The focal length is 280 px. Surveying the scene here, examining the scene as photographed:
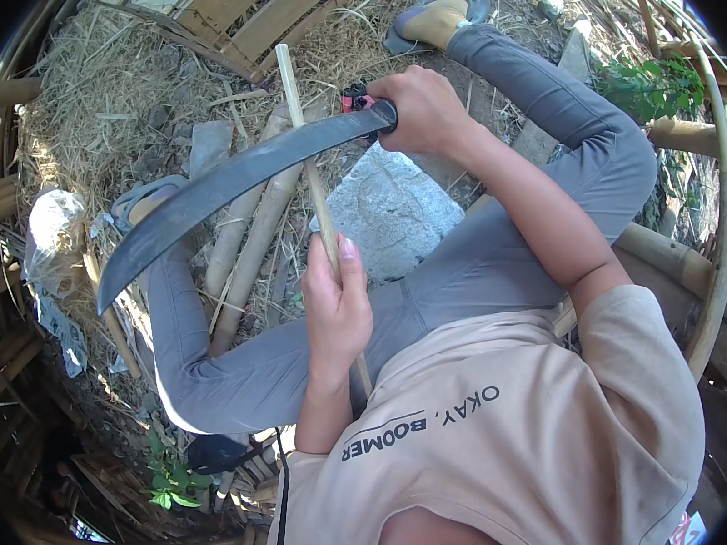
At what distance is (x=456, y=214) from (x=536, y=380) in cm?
31.8

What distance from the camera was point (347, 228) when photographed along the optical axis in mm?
450

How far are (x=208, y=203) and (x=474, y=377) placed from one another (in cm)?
25.3

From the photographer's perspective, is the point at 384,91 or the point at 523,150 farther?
the point at 523,150

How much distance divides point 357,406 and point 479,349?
8.18 inches

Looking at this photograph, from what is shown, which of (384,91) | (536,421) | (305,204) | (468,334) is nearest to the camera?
(536,421)

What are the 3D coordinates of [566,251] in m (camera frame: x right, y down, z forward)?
(0.216, -0.024, 0.240)

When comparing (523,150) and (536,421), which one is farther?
(523,150)

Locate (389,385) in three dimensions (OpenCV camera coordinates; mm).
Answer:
(32, 136, 317)

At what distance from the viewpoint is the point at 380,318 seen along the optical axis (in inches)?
14.52

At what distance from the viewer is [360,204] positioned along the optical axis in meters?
0.442

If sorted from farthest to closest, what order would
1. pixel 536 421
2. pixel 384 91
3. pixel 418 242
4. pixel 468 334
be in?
pixel 418 242 → pixel 468 334 → pixel 384 91 → pixel 536 421

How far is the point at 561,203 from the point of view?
230 millimetres

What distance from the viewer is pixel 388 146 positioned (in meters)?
0.263

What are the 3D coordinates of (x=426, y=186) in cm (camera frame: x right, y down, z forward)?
(10.2, -14.0, 43.0)

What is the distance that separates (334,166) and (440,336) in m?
0.372

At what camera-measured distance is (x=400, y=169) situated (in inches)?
16.62

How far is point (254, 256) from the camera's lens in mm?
524

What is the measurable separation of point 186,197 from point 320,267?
0.423 ft

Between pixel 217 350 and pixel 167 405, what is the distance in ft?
0.760

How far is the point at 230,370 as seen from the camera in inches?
14.83

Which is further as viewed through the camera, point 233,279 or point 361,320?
point 233,279

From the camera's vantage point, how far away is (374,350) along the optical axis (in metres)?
0.369
